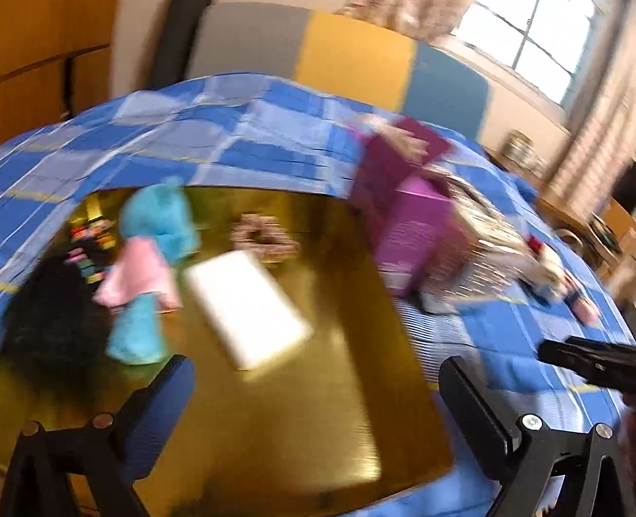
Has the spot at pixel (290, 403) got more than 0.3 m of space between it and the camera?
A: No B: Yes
A

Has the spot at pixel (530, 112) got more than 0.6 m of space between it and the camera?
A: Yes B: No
A

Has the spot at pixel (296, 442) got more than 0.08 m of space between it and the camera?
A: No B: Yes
B

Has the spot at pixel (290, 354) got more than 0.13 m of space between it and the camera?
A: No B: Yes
B

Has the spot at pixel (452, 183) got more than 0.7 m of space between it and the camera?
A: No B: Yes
A

